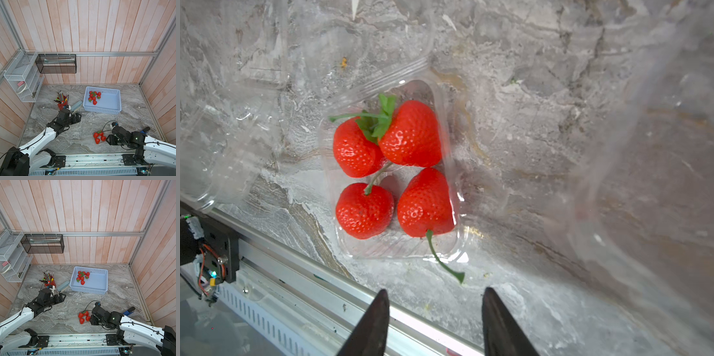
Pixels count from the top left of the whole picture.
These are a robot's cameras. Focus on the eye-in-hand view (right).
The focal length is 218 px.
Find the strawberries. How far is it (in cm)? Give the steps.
Position in the image: (412, 133)
Opposite edges: (391, 123), (441, 153)
Span in pixels = √((441 − 391)² + (153 − 123)²) = 58 px
True span ≈ 3.5 cm
Distance from the camera = focal length × true span / span in pixels = 218 × 3.5 / 58 = 13.2 cm
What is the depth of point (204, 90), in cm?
28.7
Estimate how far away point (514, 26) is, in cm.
12.7
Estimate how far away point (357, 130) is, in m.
0.141
